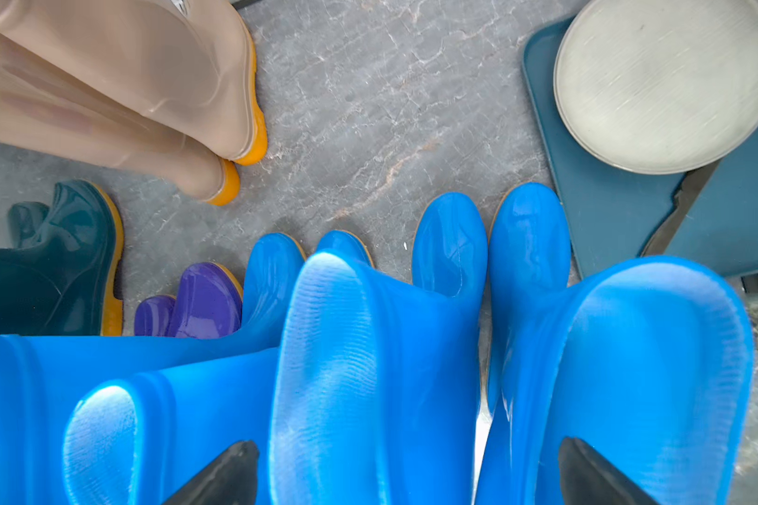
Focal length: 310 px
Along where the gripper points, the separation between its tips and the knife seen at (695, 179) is 27.8 cm.
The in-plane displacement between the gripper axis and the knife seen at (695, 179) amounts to 30.1 cm to the right and 2.8 cm up.
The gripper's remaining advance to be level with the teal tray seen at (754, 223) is 24.7 cm.
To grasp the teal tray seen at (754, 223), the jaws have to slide right.
